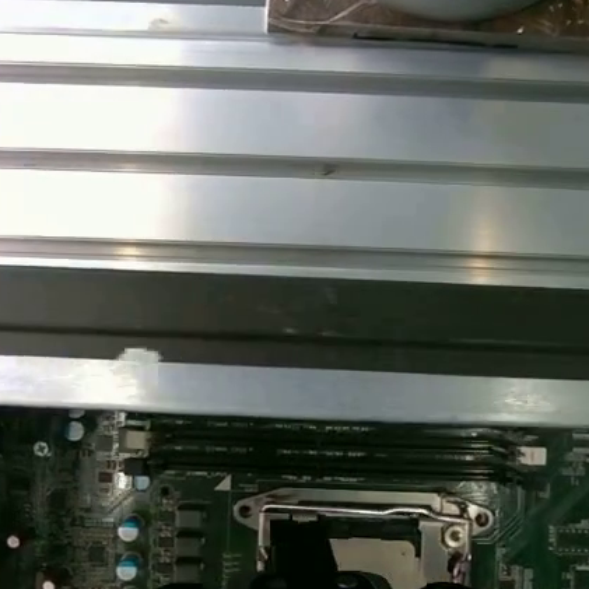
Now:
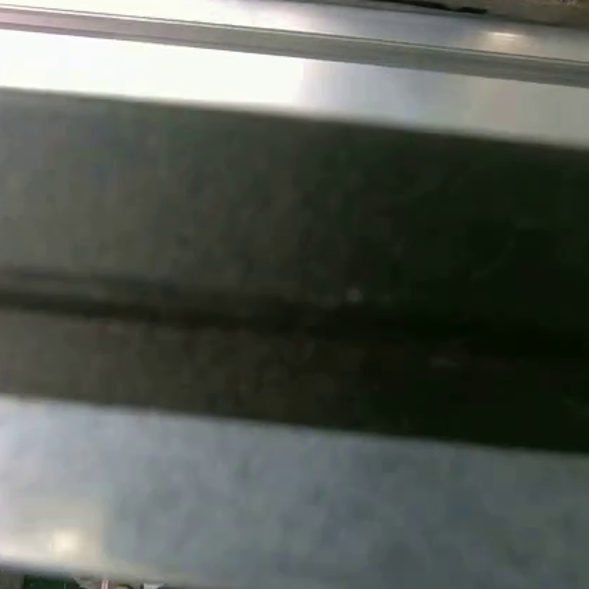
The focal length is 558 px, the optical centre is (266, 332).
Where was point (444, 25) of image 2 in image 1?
[484, 59]
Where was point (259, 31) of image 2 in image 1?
[333, 73]
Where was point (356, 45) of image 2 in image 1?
[413, 80]
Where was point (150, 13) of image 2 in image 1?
[243, 64]
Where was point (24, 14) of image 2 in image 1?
[139, 71]
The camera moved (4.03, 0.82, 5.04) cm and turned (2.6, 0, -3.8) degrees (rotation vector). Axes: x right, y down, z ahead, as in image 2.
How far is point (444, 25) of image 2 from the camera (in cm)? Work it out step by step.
In image 1: (484, 59)
Lens distortion: small
Without the rotation = (484, 59) rotated by (-2.6, 0, 3.8) degrees = (496, 104)
Disparity in y = 104 - 25 = 79 px
Pixels from centre = 104 - 332 = -228 px
Depth = (focal length * move down - pixels from centre * move ahead) / disparity = (558 * 0.82 - (-228) * 5.04) / 79 = (457.56 - (-1149.12)) / 79 = 1606.68 / 79 = 20.3 cm
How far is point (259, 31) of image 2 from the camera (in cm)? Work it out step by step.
In image 1: (333, 73)
Lens distortion: small
Without the rotation = (333, 73) rotated by (-2.6, 0, 3.8) degrees = (348, 108)
Disparity in x = 348 - 259 = 89 px
Pixels from centre = 348 - 266 = 82 px
Depth = (focal length * move right - pixels from centre * move ahead) / disparity = (558 * 4.03 - 82 * 5.04) / 89 = (2248.74 - 413.28) / 89 = 1835.46 / 89 = 20.6 cm
